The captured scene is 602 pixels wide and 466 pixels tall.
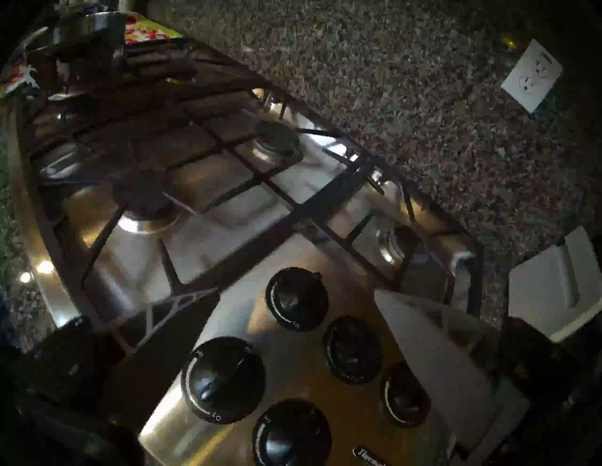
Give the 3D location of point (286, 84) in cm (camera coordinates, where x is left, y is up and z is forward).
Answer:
(2.6, 35.5, 52.8)

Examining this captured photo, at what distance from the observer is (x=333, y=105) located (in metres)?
0.491

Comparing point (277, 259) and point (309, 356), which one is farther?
point (277, 259)

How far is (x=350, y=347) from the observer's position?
21.1 cm

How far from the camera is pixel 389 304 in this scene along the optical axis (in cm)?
9.4

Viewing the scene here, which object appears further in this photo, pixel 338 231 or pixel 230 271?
pixel 338 231

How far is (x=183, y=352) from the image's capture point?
0.080 metres

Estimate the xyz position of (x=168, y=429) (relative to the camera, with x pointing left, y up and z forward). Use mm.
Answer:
(97, -150, 140)

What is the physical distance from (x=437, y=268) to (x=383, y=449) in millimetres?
250

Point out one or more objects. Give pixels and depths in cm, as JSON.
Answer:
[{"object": "black knobs", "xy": [225, 378], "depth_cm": 17.1}]

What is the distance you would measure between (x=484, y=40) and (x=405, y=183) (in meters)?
0.277

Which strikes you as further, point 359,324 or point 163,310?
point 359,324

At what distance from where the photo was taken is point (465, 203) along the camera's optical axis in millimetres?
425

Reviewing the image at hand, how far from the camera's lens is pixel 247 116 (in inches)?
15.27

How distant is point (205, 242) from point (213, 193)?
0.192 ft

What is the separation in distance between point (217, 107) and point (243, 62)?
1.000 ft

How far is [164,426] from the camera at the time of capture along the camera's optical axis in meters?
0.140

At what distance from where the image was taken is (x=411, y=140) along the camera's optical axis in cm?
43.2
